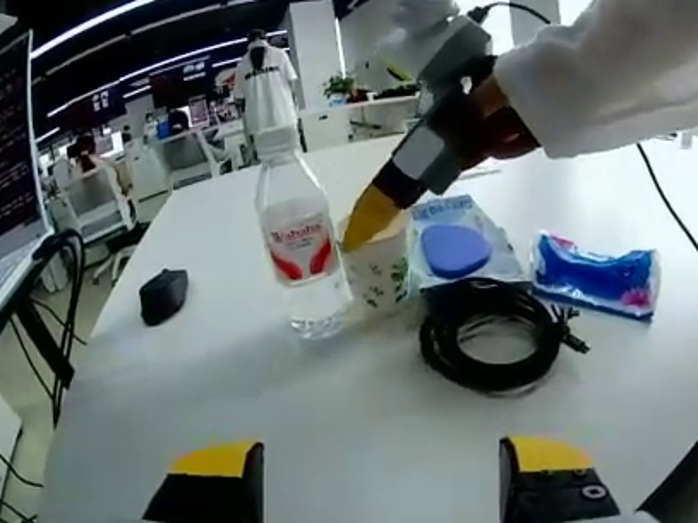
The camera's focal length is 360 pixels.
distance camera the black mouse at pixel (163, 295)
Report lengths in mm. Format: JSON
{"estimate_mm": 383}
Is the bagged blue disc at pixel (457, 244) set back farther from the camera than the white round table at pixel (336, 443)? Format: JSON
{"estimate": true}
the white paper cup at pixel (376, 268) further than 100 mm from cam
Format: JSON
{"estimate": true}
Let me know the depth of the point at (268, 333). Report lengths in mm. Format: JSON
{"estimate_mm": 330}
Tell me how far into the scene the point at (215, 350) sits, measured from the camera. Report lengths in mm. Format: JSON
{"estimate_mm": 319}
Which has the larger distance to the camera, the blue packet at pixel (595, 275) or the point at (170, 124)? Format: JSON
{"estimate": "point at (170, 124)"}
